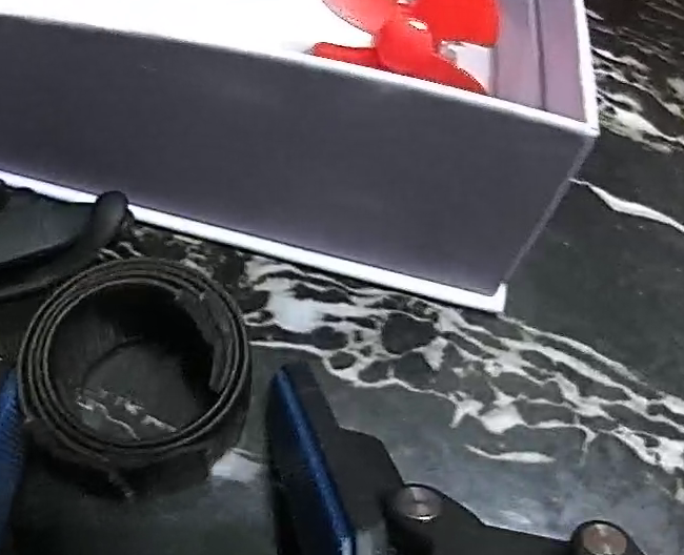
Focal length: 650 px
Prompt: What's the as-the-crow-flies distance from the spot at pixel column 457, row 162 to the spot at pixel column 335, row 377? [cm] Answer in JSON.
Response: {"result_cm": 5.2}

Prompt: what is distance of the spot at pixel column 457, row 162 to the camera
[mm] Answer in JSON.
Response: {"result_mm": 114}

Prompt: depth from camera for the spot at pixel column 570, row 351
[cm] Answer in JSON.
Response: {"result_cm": 14.9}

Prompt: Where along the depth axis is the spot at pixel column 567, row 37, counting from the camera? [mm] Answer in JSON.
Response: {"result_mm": 124}

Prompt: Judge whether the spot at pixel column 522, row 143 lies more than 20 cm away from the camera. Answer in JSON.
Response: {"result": false}

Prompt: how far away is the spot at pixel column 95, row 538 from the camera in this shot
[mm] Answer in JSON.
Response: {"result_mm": 113}

